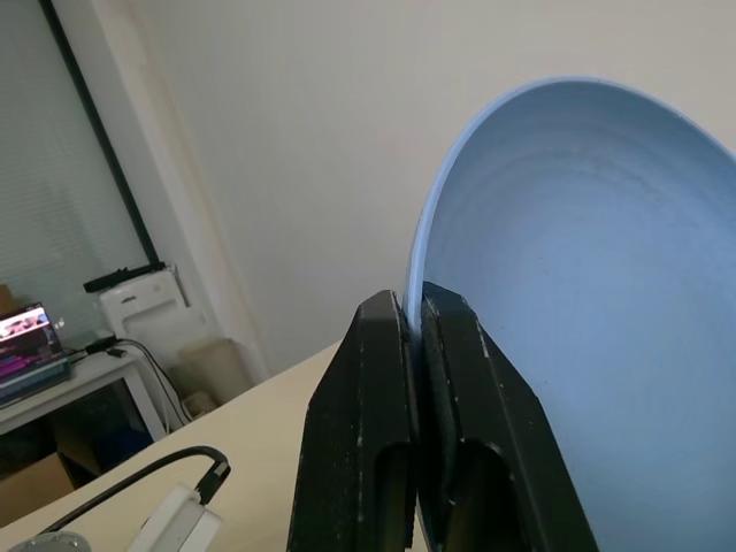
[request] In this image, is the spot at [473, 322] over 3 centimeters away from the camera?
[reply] yep
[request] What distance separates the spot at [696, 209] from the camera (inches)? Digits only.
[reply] 7
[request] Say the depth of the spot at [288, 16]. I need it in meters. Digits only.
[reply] 0.86
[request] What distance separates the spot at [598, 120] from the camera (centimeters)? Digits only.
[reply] 15
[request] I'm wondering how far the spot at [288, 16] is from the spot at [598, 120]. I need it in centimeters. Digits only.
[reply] 87
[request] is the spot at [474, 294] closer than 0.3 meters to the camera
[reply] yep
